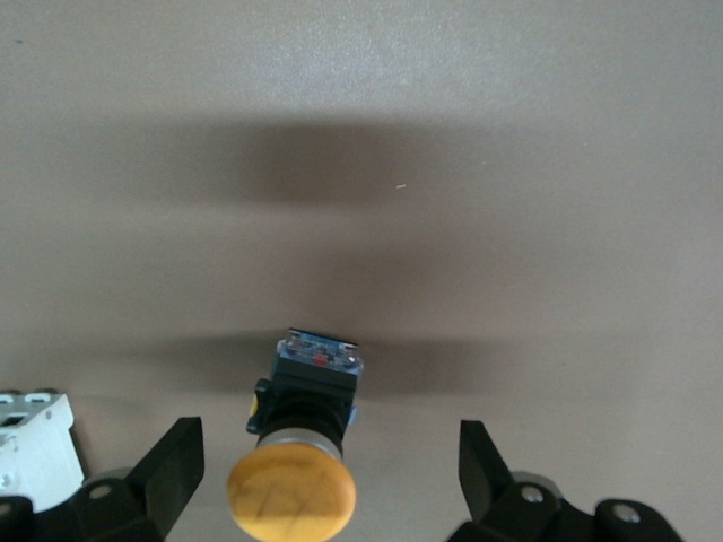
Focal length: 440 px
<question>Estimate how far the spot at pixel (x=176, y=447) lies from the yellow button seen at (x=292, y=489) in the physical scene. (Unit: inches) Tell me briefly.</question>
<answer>About 1.4 in, straight-line.</answer>
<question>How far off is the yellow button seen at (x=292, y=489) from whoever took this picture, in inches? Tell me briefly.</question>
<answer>Roughly 5.0 in from the viewpoint.</answer>
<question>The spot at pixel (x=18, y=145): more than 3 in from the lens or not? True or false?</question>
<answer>True.</answer>
